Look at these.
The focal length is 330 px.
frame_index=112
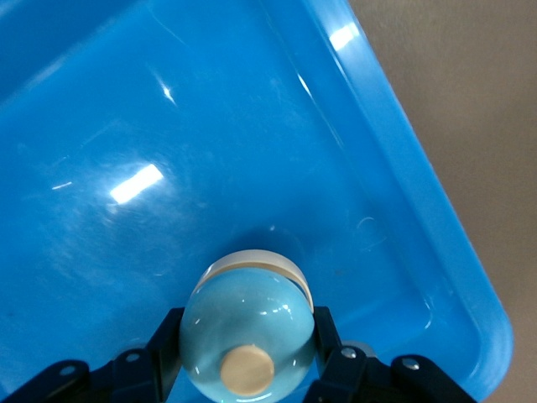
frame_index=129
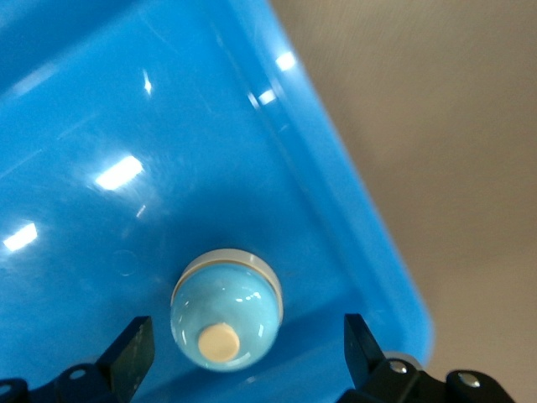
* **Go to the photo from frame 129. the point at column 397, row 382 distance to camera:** 3.8 in
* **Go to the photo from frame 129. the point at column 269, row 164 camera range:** 7.1 in
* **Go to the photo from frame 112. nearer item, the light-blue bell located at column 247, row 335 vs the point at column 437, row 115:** the light-blue bell located at column 247, row 335
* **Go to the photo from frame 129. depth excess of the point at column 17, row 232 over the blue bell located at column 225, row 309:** 1.2 in
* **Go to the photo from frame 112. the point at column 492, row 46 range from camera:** 5.8 in
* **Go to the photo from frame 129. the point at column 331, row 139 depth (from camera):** 5.8 in
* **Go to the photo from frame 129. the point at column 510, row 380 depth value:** 8.5 in
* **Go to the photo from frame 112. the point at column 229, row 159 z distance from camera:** 6.4 in
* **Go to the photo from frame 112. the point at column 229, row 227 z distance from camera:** 6.7 in
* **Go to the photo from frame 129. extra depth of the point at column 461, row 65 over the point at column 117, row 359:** 2.2 in
